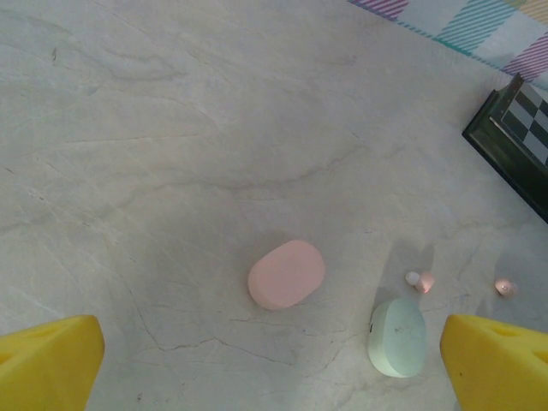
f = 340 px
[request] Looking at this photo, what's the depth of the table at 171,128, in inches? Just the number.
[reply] 11.1
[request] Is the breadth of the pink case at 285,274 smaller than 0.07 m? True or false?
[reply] true
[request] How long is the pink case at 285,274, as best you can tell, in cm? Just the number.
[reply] 6.2
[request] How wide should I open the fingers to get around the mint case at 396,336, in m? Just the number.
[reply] 0.045
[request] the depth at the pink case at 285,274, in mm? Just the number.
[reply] 239
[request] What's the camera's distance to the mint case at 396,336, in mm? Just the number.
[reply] 252
